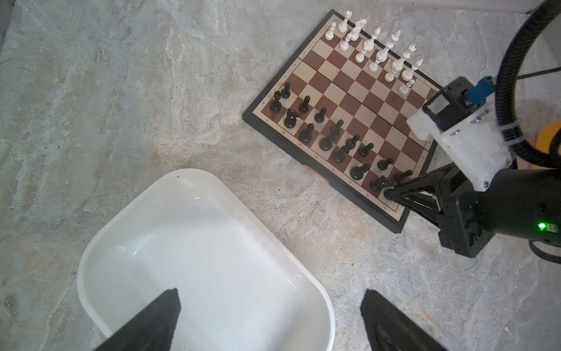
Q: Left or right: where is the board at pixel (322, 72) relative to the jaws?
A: Right
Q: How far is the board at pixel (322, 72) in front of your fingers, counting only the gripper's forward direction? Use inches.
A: Approx. 13.1 in
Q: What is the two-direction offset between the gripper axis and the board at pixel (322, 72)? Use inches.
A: Right 3.8 in, up 4.0 in
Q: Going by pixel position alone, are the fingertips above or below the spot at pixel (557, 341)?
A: Above
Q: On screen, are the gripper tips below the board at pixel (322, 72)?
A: Yes
